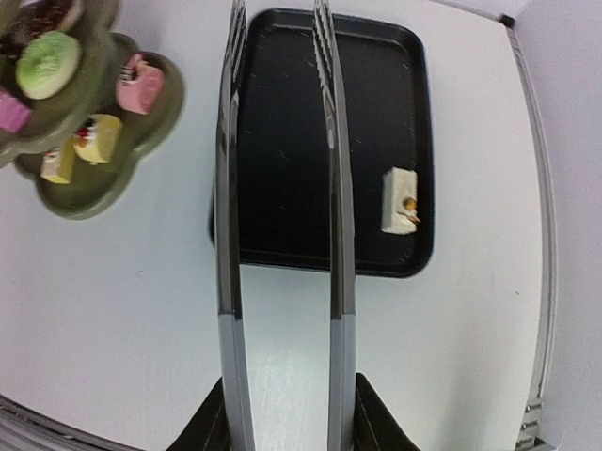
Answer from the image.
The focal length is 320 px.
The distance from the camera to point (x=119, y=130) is 35 cm.
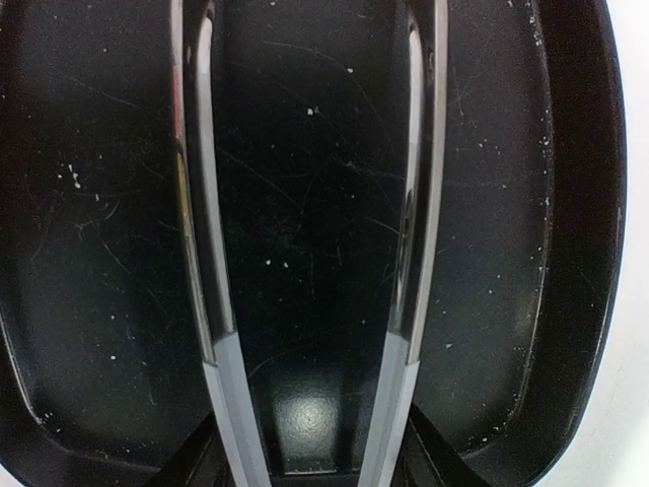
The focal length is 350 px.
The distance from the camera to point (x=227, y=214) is 10 cm.
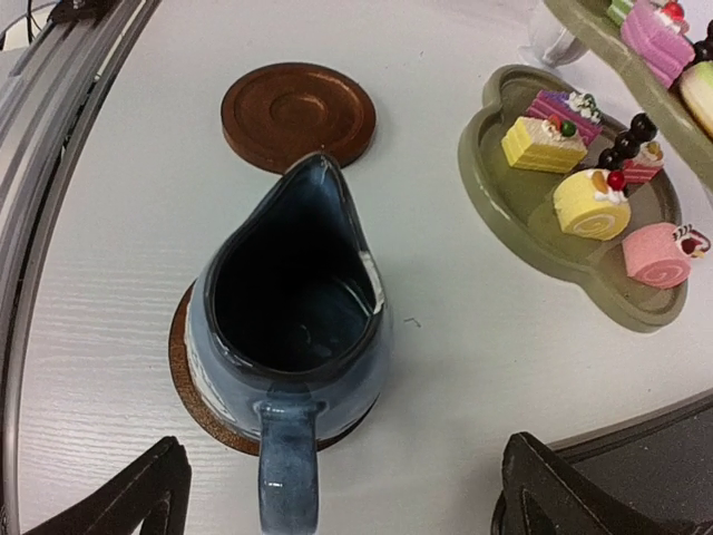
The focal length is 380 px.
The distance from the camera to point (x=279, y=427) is 10 cm.
